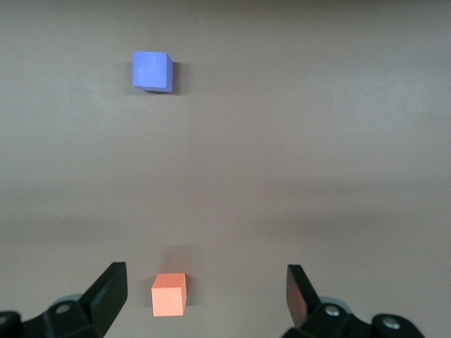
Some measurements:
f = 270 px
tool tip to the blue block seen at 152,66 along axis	34.2 centimetres
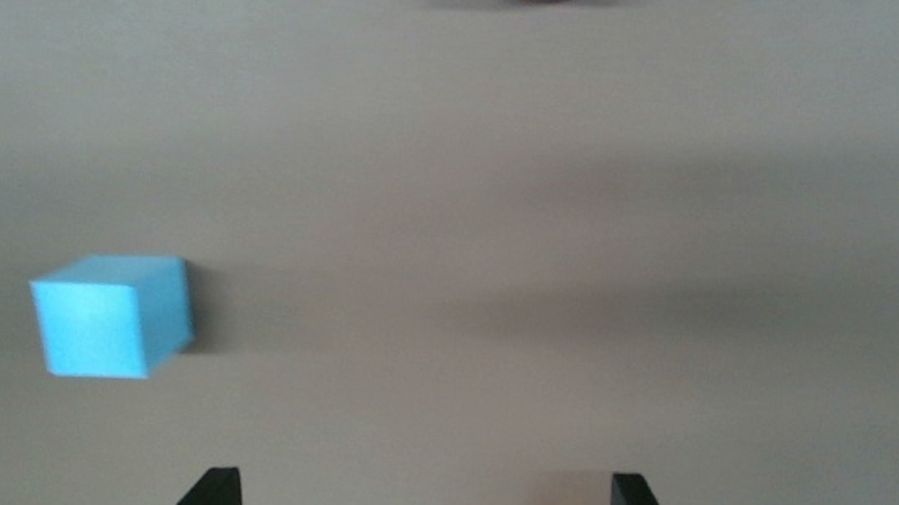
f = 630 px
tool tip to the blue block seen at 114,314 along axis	21.0 centimetres
